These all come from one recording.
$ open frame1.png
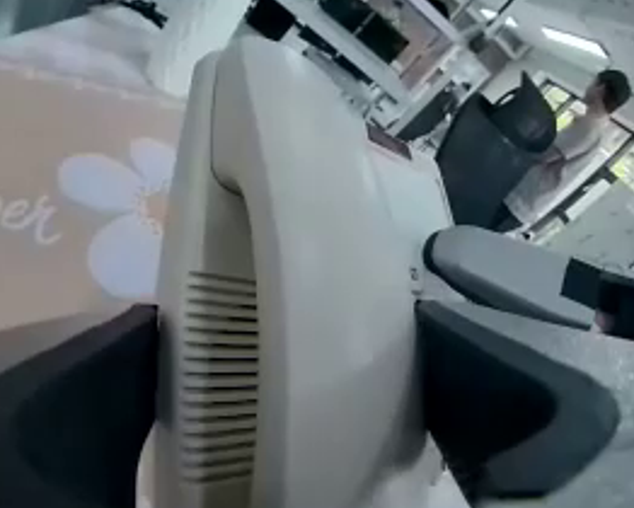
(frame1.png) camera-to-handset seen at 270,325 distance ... 86 mm
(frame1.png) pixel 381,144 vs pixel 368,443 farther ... pixel 381,144
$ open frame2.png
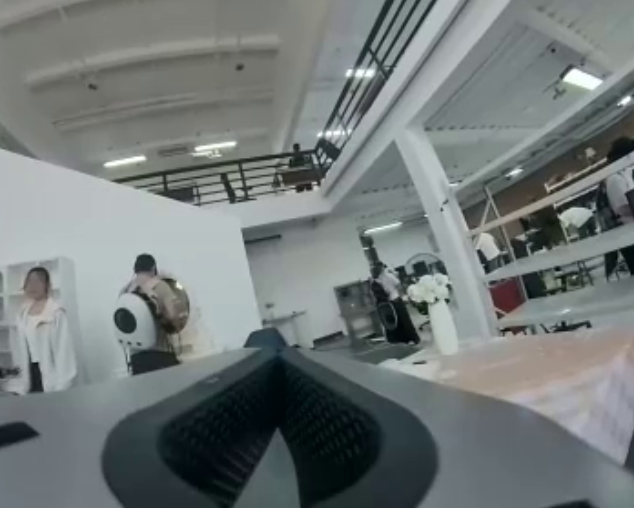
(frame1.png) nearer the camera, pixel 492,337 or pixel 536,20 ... pixel 492,337
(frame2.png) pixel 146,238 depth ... 2584 mm
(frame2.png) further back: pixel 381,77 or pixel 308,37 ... pixel 308,37
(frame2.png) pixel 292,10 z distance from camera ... 4008 mm
